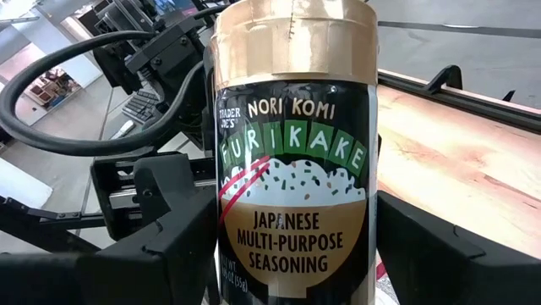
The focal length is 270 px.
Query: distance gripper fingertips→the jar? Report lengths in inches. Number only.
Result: 1.4
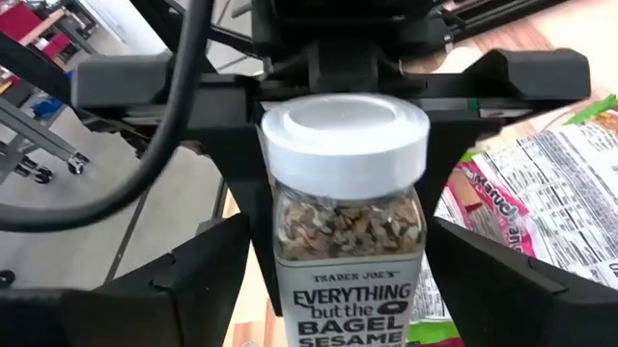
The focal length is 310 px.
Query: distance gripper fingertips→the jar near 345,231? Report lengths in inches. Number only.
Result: 1.2
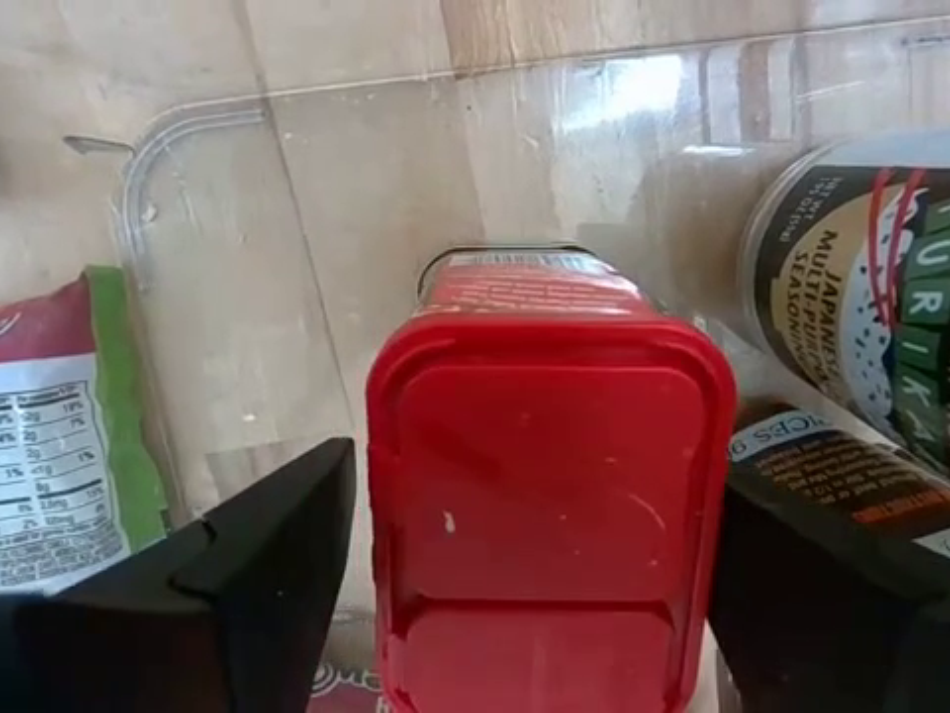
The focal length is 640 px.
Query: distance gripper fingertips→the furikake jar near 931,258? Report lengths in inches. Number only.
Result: 2.7
